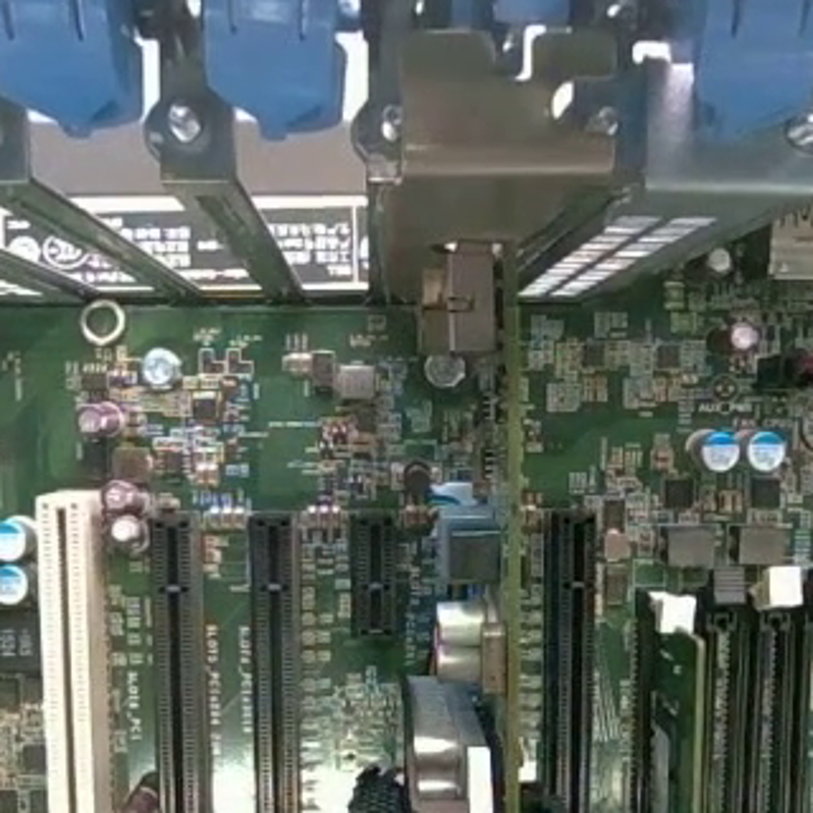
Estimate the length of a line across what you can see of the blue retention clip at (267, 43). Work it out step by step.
True span: about 1.1 cm
Opposite edges: (204, 43), (336, 43)
Span in the image = 336 - 204 = 132 px
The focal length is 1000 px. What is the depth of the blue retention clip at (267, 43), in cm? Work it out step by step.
Distance = focal length * true span / span in the image = 1000 * 1.1 / 132 = 8.3 cm
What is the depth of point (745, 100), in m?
0.090
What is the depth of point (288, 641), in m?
0.212
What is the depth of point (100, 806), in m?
0.205
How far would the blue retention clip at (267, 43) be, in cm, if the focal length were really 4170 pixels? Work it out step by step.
Distance = focal length * true span / span in the image = 4170 * 1.1 / 132 = 34.8 cm
